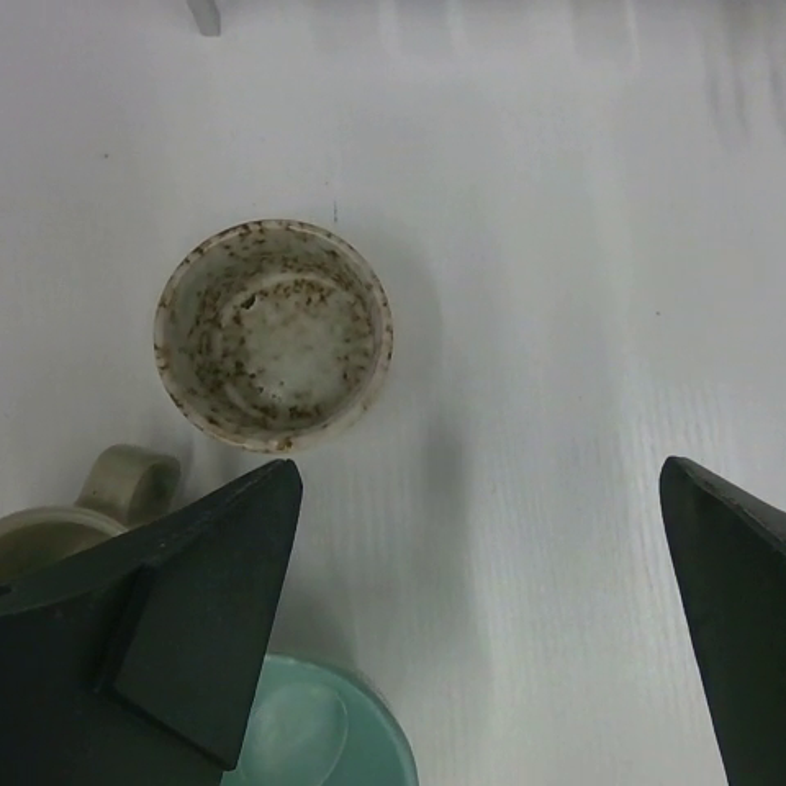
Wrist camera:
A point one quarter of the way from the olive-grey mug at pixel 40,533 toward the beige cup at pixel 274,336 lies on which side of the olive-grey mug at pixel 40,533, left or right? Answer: right
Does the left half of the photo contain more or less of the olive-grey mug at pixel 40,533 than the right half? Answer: more
